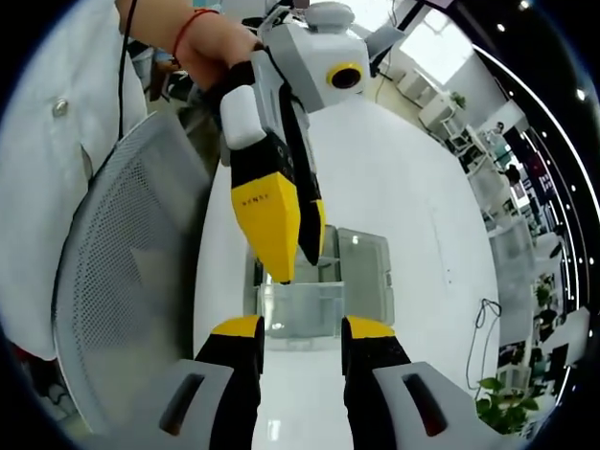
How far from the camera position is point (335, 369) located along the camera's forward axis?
0.845ft

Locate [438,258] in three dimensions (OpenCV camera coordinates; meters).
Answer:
(0.373, 0.088, 0.452)

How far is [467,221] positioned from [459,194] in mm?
137

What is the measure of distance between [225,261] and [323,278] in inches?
5.85

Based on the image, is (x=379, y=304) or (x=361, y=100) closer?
(x=379, y=304)

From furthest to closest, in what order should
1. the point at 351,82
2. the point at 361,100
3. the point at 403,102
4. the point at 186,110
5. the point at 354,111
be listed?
the point at 403,102
the point at 186,110
the point at 361,100
the point at 354,111
the point at 351,82

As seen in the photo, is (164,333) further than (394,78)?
No

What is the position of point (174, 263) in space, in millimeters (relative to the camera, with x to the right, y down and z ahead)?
(-173, 53, 239)

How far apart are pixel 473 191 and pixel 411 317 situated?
6.626ft

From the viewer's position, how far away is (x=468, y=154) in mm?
2643

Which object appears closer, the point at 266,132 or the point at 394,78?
the point at 266,132

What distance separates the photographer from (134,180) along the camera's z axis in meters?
0.16

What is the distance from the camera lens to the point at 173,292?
0.735 ft

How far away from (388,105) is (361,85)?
3330 mm

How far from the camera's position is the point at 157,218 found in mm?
209

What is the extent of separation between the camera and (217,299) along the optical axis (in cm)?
24.6

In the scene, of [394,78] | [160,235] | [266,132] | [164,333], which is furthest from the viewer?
[394,78]

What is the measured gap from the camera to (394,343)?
68 mm

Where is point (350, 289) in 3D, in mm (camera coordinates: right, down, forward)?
(77, 100, 295)

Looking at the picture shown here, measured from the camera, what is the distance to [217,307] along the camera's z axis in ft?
0.79

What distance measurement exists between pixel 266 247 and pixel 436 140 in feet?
12.88

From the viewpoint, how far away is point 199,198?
29.4cm

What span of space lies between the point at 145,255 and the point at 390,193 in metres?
0.51
